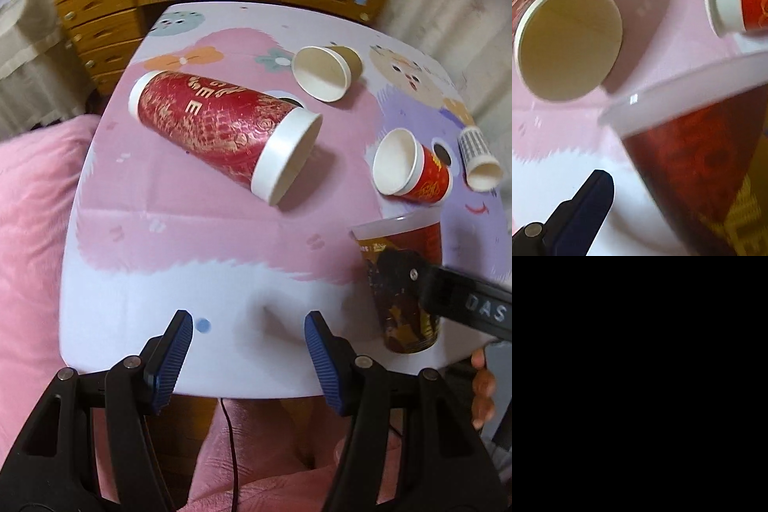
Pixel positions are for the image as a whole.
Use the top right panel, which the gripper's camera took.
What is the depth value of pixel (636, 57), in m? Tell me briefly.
About 0.237 m from the camera.
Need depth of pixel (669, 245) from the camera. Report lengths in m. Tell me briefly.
Depth: 0.221 m.
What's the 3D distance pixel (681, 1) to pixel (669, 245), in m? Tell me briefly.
Around 0.216 m.
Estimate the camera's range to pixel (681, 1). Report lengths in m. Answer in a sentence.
It's about 0.211 m away.
